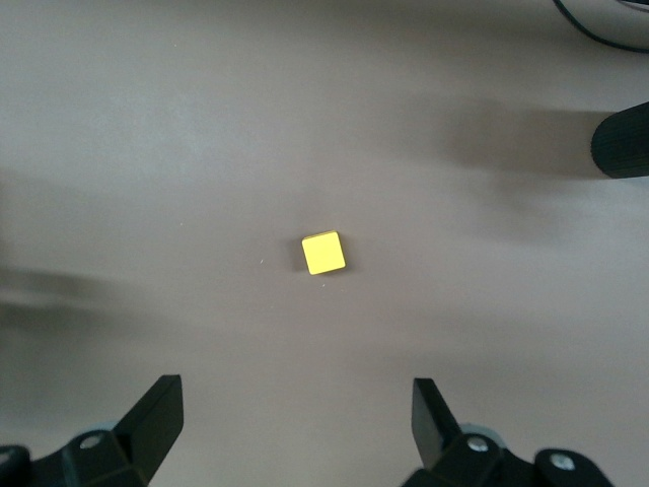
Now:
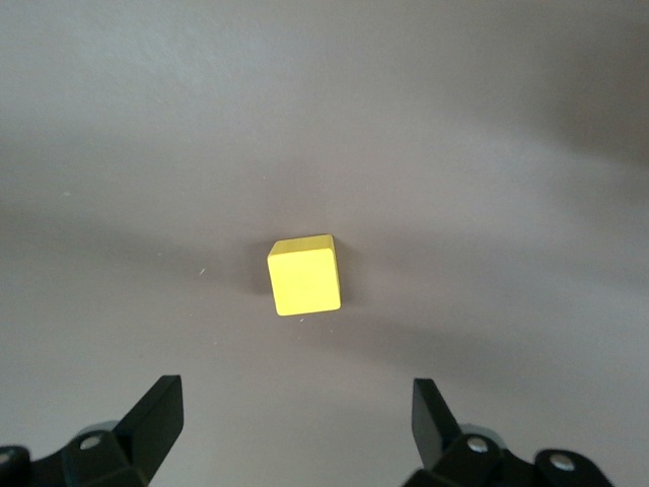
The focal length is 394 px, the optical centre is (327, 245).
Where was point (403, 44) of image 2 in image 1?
[362, 122]
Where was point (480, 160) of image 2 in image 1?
[414, 178]
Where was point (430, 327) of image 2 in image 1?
[402, 281]
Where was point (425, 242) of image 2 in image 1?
[390, 229]
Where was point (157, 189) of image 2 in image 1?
[234, 214]
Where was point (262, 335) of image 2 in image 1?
[300, 298]
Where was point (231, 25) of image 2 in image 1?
[270, 123]
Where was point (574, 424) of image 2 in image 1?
[505, 337]
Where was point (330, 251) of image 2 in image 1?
[335, 233]
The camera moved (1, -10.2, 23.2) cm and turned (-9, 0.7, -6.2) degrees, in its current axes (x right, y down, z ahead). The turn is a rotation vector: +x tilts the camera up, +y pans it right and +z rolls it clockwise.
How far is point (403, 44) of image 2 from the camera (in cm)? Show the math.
In image 1: (362, 122)
Lens distortion: small
With the camera's turn undone = (362, 122) rotated by (9, -0.7, 6.2) degrees = (377, 55)
Disparity in x = 377 - 403 = -26 px
Pixels from centre = 377 - 327 = 50 px
Depth = (focal length · move right - pixels from centre · move ahead) / disparity = (394 · 1 - 50 · 23.2) / (-26) = (394 - 1160) / (-26) = -766 / (-26) = 29.5 cm
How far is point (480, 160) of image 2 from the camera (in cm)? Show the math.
In image 1: (414, 178)
Lens distortion: small
With the camera's turn undone = (414, 178) rotated by (9, -0.7, 6.2) degrees = (423, 123)
Disparity in x = 423 - 480 = -57 px
Pixels from centre = 423 - 327 = 96 px
Depth = (focal length · move right - pixels from centre · move ahead) / disparity = (394 · 1 - 96 · 23.2) / (-57) = (394 - 2227.2) / (-57) = -1833.2 / (-57) = 32.2 cm
